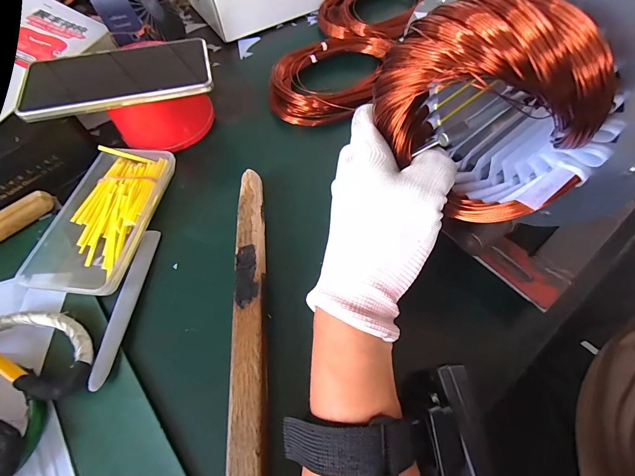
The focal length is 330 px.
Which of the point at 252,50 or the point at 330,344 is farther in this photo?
the point at 252,50

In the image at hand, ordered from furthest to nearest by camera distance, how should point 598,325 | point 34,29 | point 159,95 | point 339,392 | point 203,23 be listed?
point 203,23 > point 598,325 > point 34,29 > point 159,95 > point 339,392

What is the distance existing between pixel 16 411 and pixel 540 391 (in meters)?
0.464

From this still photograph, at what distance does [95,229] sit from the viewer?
0.982ft

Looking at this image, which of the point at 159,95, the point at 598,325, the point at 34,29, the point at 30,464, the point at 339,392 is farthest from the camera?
the point at 598,325

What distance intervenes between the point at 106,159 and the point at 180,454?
0.282 meters

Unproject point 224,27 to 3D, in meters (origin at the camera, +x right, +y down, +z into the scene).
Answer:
(-0.125, -0.284, 0.440)

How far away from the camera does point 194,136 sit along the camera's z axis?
0.354 m

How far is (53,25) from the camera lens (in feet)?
1.158

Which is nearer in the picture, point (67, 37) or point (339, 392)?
point (339, 392)

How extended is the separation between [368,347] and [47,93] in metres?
0.382

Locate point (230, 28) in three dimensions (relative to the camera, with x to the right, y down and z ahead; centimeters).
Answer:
(-11.9, -28.6, 44.5)

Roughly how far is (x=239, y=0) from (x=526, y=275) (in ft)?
1.517

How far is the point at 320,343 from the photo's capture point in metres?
0.181

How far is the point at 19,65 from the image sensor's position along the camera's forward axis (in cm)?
31.8

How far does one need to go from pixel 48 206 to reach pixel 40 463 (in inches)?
8.53

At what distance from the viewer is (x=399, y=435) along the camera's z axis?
16.4 cm

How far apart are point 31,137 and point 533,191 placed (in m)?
0.398

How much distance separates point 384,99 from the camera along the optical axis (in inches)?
7.37

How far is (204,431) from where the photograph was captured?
22.1cm

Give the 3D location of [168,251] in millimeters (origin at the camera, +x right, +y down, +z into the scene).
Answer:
(-133, 12, 295)

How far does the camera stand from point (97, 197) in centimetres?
30.8
